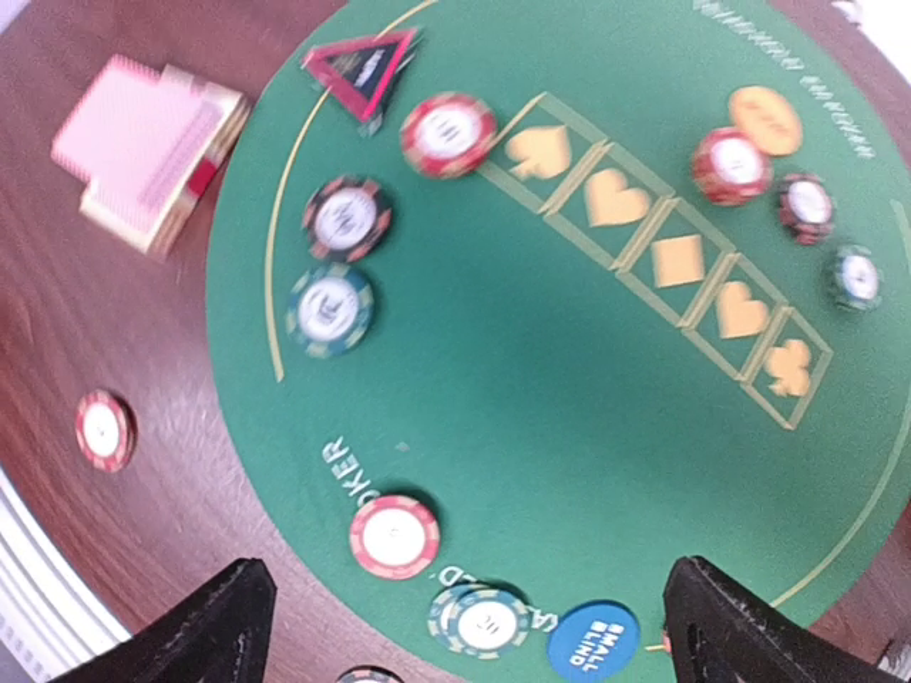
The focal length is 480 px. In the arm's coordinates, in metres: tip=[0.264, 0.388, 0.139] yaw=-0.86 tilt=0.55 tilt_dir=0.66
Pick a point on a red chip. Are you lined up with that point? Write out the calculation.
Red chip: pixel (393, 534)
Going straight down, the gripper lands at: (462, 492)
Offset right in the image ≈ -0.031 m
Offset up in the image ≈ -0.017 m
Image right, in the arm's axes = (cos(yaw), sin(yaw)) = (cos(-0.86), sin(-0.86)) = (0.652, -0.758)
Image up, in the arm's axes = (-sin(yaw), cos(yaw)) = (0.758, 0.652)
Move = offset right × image right + offset up × image up = -0.031 × (0.652, -0.758) + (-0.017) × (0.758, 0.652) = (-0.033, 0.012) m
New position = tip + move = (0.264, 0.388) + (-0.033, 0.012) = (0.231, 0.400) m
Length of the move = √((-0.033)² + 0.012²) = 0.035 m
Lined up (within 0.02 m)? 0.035 ≥ 0.02, so no
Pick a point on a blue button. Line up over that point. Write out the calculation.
Blue button: pixel (592, 641)
Going straight down, the gripper lands at: (462, 492)
Offset right in the image ≈ 0.064 m
Offset up in the image ≈ -0.083 m
Image right, in the arm's axes = (cos(yaw), sin(yaw)) = (cos(-0.86), sin(-0.86)) = (0.652, -0.758)
Image up, in the arm's axes = (-sin(yaw), cos(yaw)) = (0.758, 0.652)
Move = offset right × image right + offset up × image up = 0.064 × (0.652, -0.758) + (-0.083) × (0.758, 0.652) = (-0.021, -0.103) m
New position = tip + move = (0.264, 0.388) + (-0.021, -0.103) = (0.243, 0.285) m
Length of the move = √((-0.021)² + (-0.103)²) = 0.105 m
Lined up to begin with (within 0.02 m)? 0.105 ≥ 0.02, so no
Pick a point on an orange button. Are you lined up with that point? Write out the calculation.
Orange button: pixel (765, 120)
Going straight down, the gripper lands at: (462, 492)
Offset right in the image ≈ 0.190 m
Offset up in the image ≈ 0.204 m
Image right, in the arm's axes = (cos(yaw), sin(yaw)) = (cos(-0.86), sin(-0.86)) = (0.652, -0.758)
Image up, in the arm's axes = (-sin(yaw), cos(yaw)) = (0.758, 0.652)
Move = offset right × image right + offset up × image up = 0.190 × (0.652, -0.758) + 0.204 × (0.758, 0.652) = (0.279, -0.011) m
New position = tip + move = (0.264, 0.388) + (0.279, -0.011) = (0.543, 0.377) m
Length of the move = √(0.279² + (-0.011)²) = 0.279 m
Lined up (within 0.02 m)? 0.279 ≥ 0.02, so no
